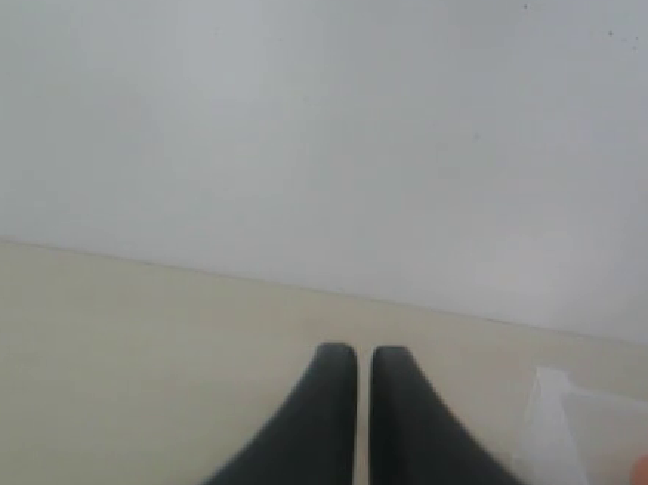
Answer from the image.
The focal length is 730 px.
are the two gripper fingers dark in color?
yes, both gripper fingers are dark.
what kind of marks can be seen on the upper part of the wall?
small dark specks
How far does the box located at (570, 426) lie from the point of view of this shot?
0.405 m.
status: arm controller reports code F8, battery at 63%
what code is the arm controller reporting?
the arm controller is reporting code F8.
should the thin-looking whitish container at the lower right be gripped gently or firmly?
gently
How much distance lies between the point at (633, 241) and the box located at (570, 426), point to point?
0.299 m.
